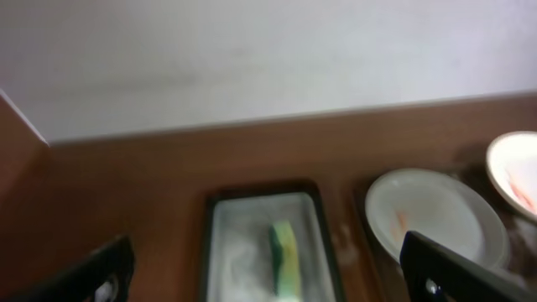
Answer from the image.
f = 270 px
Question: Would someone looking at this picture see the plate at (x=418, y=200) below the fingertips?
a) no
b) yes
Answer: a) no

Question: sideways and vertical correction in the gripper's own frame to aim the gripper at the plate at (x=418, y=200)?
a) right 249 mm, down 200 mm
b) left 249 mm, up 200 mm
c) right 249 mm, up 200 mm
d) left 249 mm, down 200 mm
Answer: a) right 249 mm, down 200 mm

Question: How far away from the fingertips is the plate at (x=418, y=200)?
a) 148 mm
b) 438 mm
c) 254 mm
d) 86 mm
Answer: b) 438 mm

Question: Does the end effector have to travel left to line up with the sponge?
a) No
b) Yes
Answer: a) No

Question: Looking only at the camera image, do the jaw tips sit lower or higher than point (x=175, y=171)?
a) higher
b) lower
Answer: b) lower

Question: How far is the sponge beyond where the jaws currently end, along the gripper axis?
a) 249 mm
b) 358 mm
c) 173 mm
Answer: c) 173 mm

